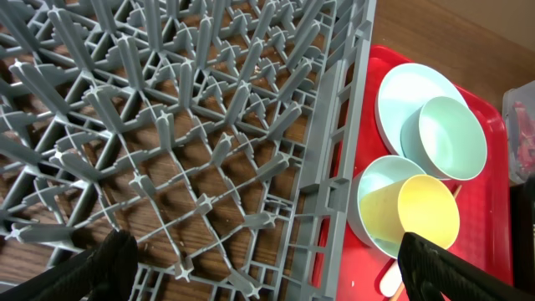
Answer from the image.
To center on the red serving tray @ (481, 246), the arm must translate right.
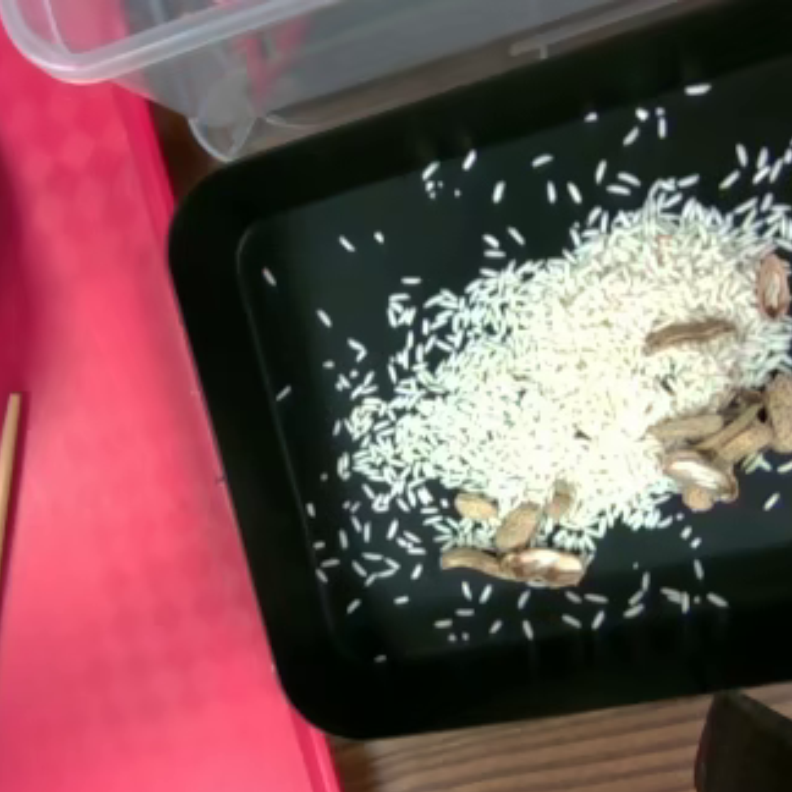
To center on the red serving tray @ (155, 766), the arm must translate left.
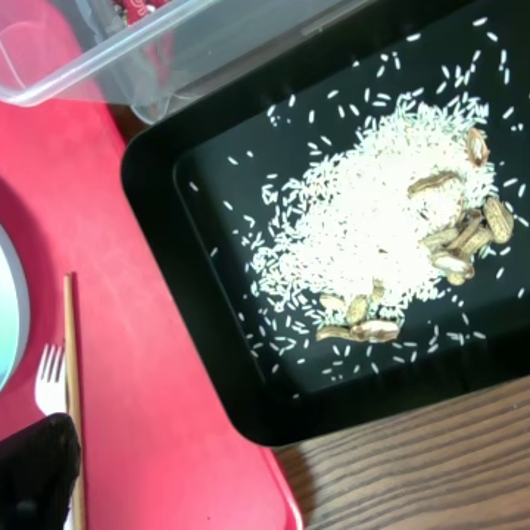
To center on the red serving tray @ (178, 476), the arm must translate left.
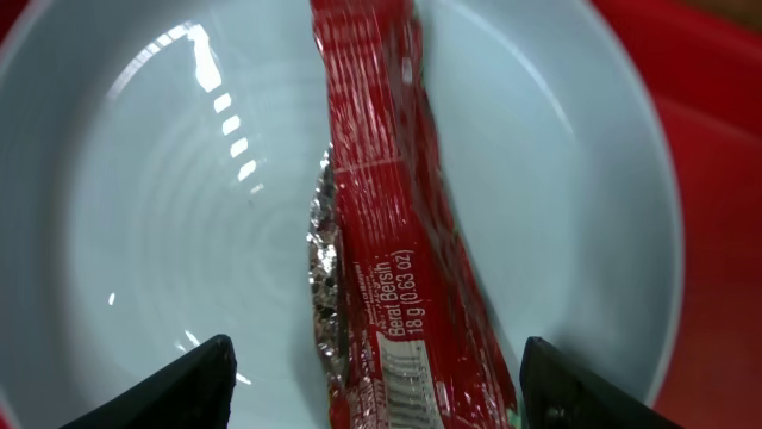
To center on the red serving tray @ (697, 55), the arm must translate right.
